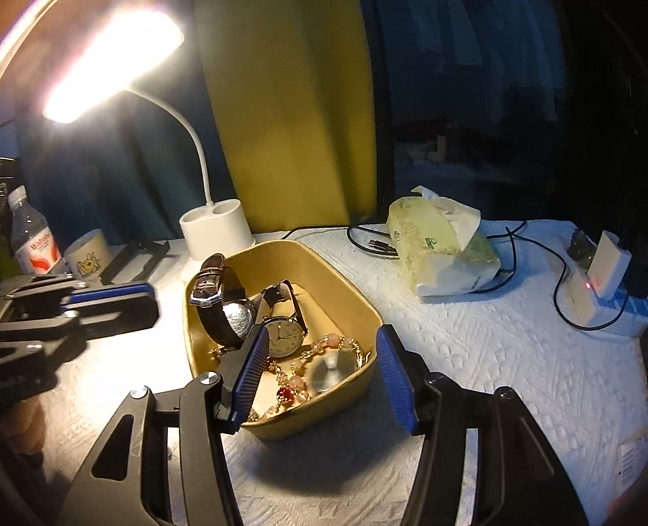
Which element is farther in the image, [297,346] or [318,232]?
[318,232]

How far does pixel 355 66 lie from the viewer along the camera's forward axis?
20.2 cm

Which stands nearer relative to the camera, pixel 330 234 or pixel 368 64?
pixel 368 64

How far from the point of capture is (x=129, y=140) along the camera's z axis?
0.281 m

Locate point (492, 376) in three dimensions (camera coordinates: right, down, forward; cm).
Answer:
(12.7, 8.1, 14.1)

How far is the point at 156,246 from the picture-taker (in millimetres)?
346

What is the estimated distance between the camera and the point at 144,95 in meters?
0.143

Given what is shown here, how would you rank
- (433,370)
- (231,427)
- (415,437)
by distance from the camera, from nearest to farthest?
(231,427)
(415,437)
(433,370)

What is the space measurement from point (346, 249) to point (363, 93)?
0.632ft

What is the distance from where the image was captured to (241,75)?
0.220 meters

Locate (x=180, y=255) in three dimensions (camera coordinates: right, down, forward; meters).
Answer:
(-0.229, -0.021, 0.357)

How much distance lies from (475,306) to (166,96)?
477mm

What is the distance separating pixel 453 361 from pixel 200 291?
19.0 centimetres

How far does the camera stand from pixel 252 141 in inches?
11.17

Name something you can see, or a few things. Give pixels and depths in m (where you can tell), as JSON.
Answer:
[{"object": "gold tray", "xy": [357, 387], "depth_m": 0.125}, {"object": "brown-strap watch", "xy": [214, 291], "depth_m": 0.152}, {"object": "water bottle", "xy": [32, 239]}, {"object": "white-dial watch", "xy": [284, 335], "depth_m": 0.175}, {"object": "cup", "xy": [87, 252]}, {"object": "pink bead bracelet", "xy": [324, 344]}]

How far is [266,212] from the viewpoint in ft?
1.166

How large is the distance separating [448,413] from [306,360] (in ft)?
0.420

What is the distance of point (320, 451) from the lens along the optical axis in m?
0.124
